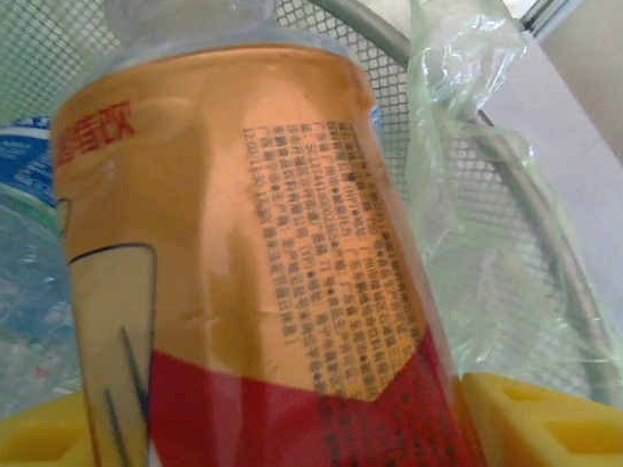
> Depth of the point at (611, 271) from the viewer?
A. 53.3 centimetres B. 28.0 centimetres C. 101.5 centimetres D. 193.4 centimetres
A
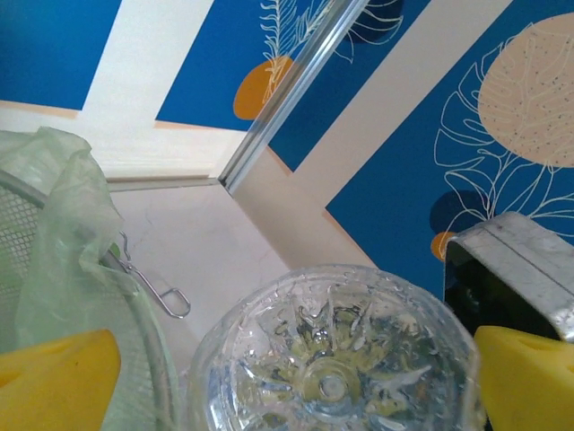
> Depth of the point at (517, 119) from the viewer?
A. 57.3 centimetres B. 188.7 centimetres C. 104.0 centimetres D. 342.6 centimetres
A
